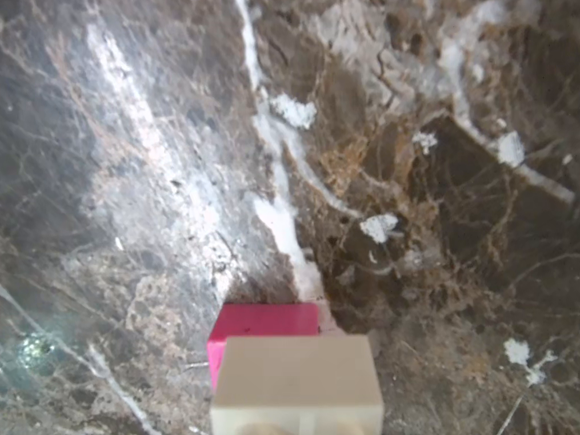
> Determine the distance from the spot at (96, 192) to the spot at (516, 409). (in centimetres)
15.6
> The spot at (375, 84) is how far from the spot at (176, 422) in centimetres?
13.1
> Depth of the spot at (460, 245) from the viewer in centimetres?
11.3
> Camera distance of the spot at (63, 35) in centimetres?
10.4
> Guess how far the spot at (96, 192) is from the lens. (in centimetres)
11.7
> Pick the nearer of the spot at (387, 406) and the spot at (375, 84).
spot at (375, 84)
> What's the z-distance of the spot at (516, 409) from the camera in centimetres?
13.1
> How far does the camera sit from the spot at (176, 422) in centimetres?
14.4
